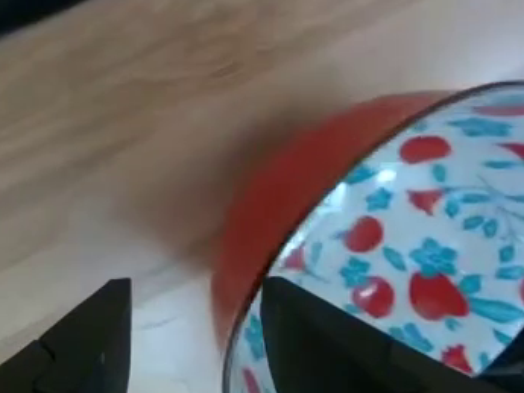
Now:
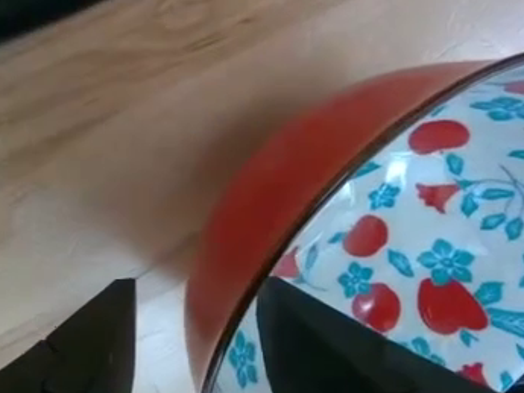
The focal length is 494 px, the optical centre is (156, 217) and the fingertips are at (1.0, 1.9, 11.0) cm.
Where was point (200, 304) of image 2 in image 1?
[222, 287]
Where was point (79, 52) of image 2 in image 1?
[123, 80]
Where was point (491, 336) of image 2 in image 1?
[471, 321]
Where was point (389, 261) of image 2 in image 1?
[384, 257]
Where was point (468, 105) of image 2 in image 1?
[447, 123]
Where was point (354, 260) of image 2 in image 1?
[353, 255]
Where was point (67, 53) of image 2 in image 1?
[115, 82]
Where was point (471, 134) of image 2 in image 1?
[451, 147]
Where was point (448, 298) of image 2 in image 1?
[435, 289]
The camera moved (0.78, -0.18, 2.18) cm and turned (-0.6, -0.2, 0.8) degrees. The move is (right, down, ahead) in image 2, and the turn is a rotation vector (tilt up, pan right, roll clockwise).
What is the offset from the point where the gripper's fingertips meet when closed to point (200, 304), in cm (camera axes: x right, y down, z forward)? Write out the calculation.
In image 1: (222, 287)
Lens distortion: small
Without the rotation = (222, 287) rotated by (0.6, 0.2, -0.8) degrees = (225, 281)
Shift in x = 225 - 200 = 25 px
Pixels from centre = 225 - 156 = 69 px
Depth = (focal length × move right - pixels from centre × move ahead) / shift = (494 × 0.78 - 69 × 2.18) / 25 = (385.32 - 150.42) / 25 = 234.9 / 25 = 9.4 cm
Right of the camera = (x - centre x) × depth / focal length = (200 - 156) × 9.4 / 494 = 0.8 cm
Down from the camera = (y - centre y) × depth / focal length = (304 - 217) × 9.4 / 494 = 1.7 cm
Offset = (right, down, depth) - fingertips = (0.8, 1.7, 9.4) - (1.0, 1.9, 11.0) = (-0.2, -0.2, -1.6) cm
Between the fingers? yes
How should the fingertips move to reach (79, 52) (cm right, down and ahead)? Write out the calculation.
In image 1: (123, 80)
Lens distortion: small
Without the rotation = (123, 80) rotated by (0.6, 0.2, -0.8) degrees = (123, 75)
Shift in x = 123 - 79 = 44 px
Pixels from centre = 123 - 156 = -33 px
Depth = (focal length × move right - pixels from centre × move ahead) / shift = (494 × 0.78 - (-33) × 2.18) / 44 = (385.32 - (-71.94)) / 44 = 457.26 / 44 = 10.4 cm
Right of the camera = (x - centre x) × depth / focal length = (79 - 156) × 10.4 / 494 = -1.6 cm
Down from the camera = (y - centre y) × depth / focal length = (52 - 217) × 10.4 / 494 = -3.5 cm
Offset = (right, down, depth) - fingertips = (-1.6, -3.5, 10.4) - (1.0, 1.9, 11.0) = (-2.6, -5.4, -0.6) cm
Between the fingers? no
